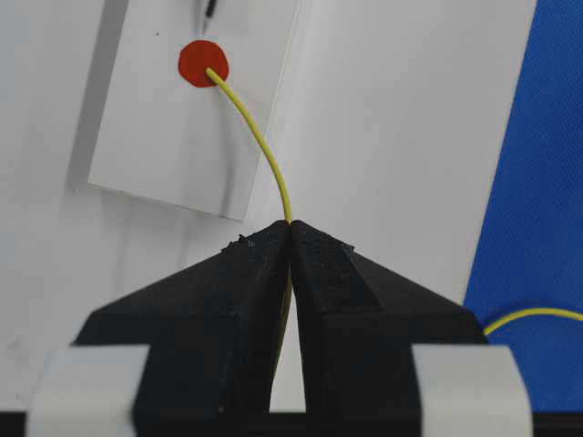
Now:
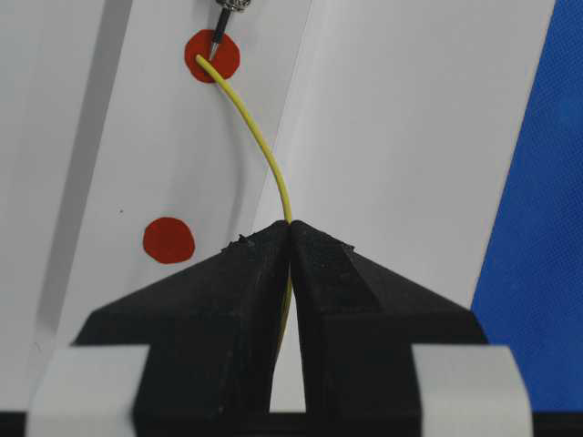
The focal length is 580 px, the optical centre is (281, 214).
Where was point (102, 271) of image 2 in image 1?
[138, 96]
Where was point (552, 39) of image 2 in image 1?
out of view
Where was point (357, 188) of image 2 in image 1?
[384, 31]
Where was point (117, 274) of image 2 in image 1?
[153, 99]
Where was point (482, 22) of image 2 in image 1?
out of view
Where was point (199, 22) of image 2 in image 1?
out of view
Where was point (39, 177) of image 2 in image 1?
[75, 19]
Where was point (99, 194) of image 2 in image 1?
[136, 18]
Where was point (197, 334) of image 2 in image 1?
on the gripper
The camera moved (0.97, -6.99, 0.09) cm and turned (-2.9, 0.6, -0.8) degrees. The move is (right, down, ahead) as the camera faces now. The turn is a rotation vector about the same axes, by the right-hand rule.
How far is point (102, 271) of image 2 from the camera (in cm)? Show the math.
In image 1: (138, 96)
Lens distortion: small
With the camera's turn undone = (138, 96) rotated by (2.9, -0.6, 0.8) degrees = (132, 63)
Shift in y = 63 - 271 = -208 px
Pixels from centre = 63 - 214 = -151 px
Depth = (focal length · move down - pixels from centre · move ahead) / shift = (580 · (-6.99) - (-151) · 0.09) / (-208) = (-4054.2 - (-13.59)) / (-208) = -4040.61 / (-208) = 19.4 cm
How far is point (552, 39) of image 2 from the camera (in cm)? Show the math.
In image 1: out of view, so can't triangulate
Estimated depth ≈ 21.7 cm
